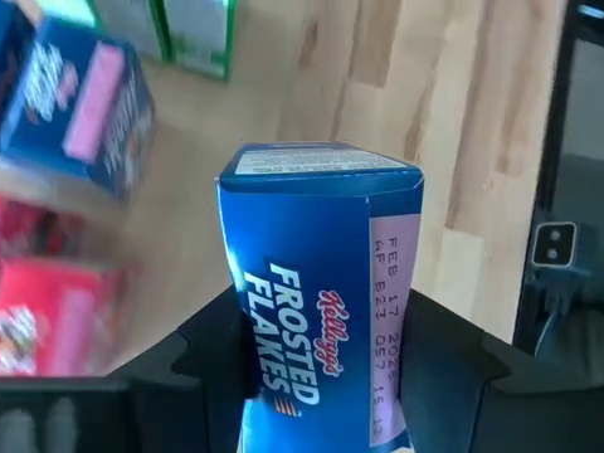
### Find how much deeper the spot at x=544, y=268 is than the spot at x=169, y=25 in this image. (Unit: centimetres)
The difference in camera distance, the spot at x=544, y=268 minus the spot at x=169, y=25, is 14.1 cm.

### Which one's nearer, the spot at x=54, y=128 or the spot at x=272, y=37?
Checking the spot at x=54, y=128 against the spot at x=272, y=37, the one with less depth is the spot at x=54, y=128.

### Tell me which of the spot at x=244, y=55 and the spot at x=25, y=266 sits nearer to the lens.
Between the spot at x=244, y=55 and the spot at x=25, y=266, the one more in the foreground is the spot at x=25, y=266.

### Determine whether the spot at x=154, y=298 is located at a distance greater than 10 cm from the camera. Return a boolean.
true

### I need the actual distance from the spot at x=272, y=37 to the spot at x=54, y=128, not the on-screen one. (Unit: centimetres)
Going straight from the spot at x=272, y=37 to the spot at x=54, y=128 covers 21.1 cm.

